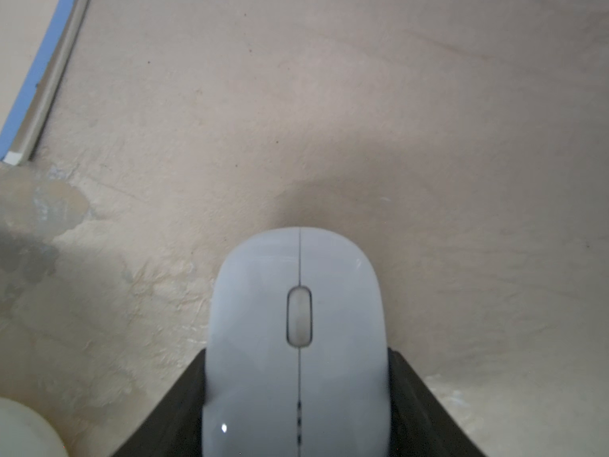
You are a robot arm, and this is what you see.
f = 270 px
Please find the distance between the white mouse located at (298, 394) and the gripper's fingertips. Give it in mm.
20 mm
